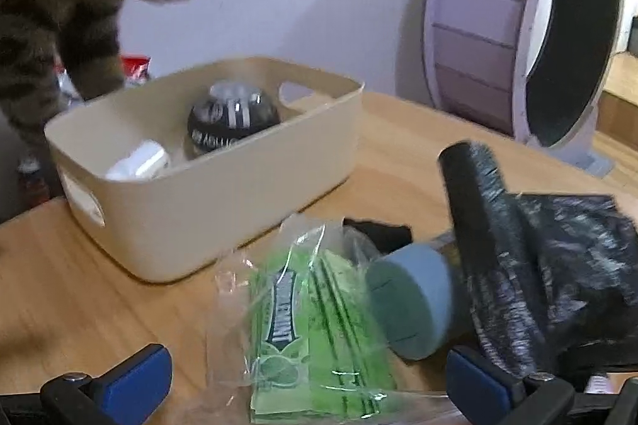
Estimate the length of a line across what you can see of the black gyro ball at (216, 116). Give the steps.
True size: about 6.5 cm
Edges: (187, 130), (268, 94)
Apparent size = sqrt((268 - 187)^2 + (130 - 94)^2) = 89 px
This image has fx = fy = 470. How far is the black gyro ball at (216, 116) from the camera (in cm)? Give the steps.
Depth = focal length * true size / apparent size = 470 * 6.5 / 89 = 34.3 cm
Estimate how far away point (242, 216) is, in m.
0.258
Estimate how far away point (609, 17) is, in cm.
121.8
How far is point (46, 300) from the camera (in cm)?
24.4
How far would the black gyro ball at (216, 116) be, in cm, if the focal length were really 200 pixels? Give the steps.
Depth = focal length * true size / apparent size = 200 * 6.5 / 89 = 14.6 cm
